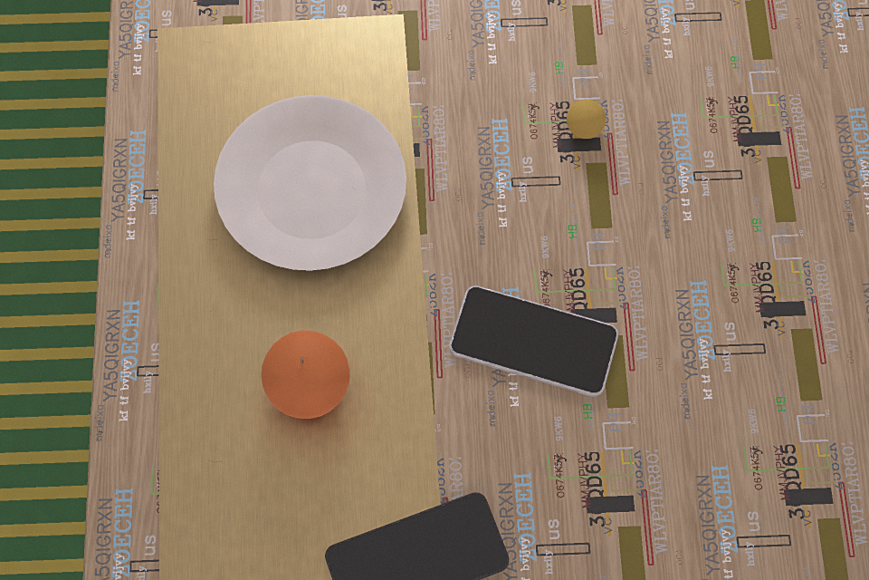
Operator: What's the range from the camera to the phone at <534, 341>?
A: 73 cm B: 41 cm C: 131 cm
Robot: C
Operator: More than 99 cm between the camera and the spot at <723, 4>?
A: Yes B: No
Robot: A
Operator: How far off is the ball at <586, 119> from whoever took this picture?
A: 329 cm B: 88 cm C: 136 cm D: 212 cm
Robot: C
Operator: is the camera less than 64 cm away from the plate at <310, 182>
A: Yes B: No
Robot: B
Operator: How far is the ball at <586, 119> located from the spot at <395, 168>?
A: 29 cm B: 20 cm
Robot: B
